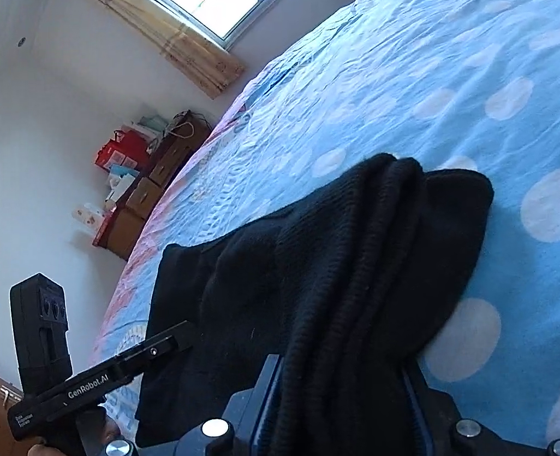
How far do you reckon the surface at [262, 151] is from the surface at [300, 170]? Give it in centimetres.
17.4 cm
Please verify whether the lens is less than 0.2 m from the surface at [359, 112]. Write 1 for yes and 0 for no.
0
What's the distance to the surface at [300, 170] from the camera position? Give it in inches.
10.7 in
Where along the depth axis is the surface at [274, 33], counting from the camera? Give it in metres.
2.070 m
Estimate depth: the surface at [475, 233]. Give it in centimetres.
10.1 cm
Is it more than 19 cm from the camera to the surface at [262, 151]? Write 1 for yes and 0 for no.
1
